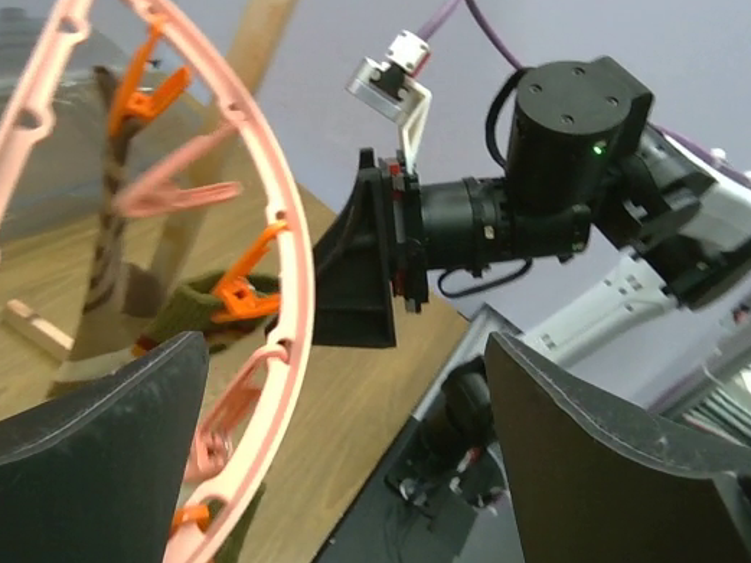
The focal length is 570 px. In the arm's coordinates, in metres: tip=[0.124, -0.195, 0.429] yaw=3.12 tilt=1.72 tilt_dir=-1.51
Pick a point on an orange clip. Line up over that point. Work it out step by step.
Orange clip: pixel (235, 291)
Spot straight below the gripper: (239, 490)
Offset right in the image ~ -0.018 m
Offset up in the image ~ 0.103 m
Image right, in the arm's axes = (cos(yaw), sin(yaw)) = (cos(3.12), sin(3.12)) = (-1.000, 0.022)
Image up, in the arm's axes = (-sin(yaw), cos(yaw)) = (-0.022, -1.000)
Move = offset right * image right + offset up * image up = -0.018 * (-1.000, 0.022) + 0.103 * (-0.022, -1.000) = (0.016, -0.103) m
Target = tip + move = (0.124, -0.195) + (0.016, -0.103) = (0.140, -0.298) m
Length of the move = sqrt(0.016**2 + (-0.103)**2) = 0.104 m
Already lined up (within 0.02 m)? 0.104 >= 0.02, so no
